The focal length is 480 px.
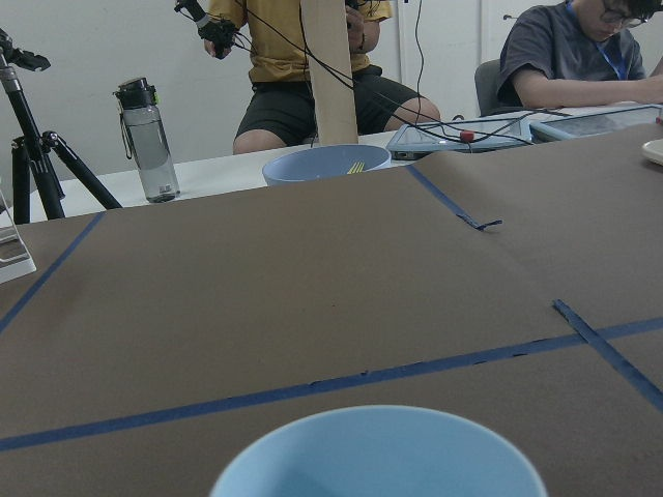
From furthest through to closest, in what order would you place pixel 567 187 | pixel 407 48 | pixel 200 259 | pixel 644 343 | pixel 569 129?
pixel 407 48 > pixel 569 129 > pixel 567 187 > pixel 200 259 > pixel 644 343

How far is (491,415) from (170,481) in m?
0.159

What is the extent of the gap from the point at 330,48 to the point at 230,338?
0.958 m

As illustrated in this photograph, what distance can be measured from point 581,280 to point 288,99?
126.7 cm

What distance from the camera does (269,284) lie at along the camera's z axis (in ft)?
1.287

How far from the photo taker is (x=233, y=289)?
0.390m

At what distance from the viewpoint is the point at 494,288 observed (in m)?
0.346

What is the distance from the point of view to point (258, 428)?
25.2 centimetres

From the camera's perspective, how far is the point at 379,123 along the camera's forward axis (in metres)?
1.448

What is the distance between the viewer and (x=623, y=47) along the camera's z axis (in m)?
1.446

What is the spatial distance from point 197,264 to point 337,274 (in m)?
0.136

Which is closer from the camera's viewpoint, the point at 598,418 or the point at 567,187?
the point at 598,418

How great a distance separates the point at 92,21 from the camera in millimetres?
2096

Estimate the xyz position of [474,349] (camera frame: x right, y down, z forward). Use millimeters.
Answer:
(86, 59, 289)

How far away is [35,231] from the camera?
57.9 cm

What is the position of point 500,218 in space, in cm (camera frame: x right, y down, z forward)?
(15.9, -3.0, 45.3)

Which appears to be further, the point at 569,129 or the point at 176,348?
the point at 569,129

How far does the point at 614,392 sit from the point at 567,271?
0.127 m

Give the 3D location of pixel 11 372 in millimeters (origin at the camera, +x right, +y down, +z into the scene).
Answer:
(-216, 82, 323)

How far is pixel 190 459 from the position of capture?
0.784 feet

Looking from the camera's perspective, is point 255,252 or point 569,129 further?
point 569,129

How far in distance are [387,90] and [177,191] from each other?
0.753 meters

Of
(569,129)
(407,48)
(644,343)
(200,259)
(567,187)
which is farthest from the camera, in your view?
(407,48)
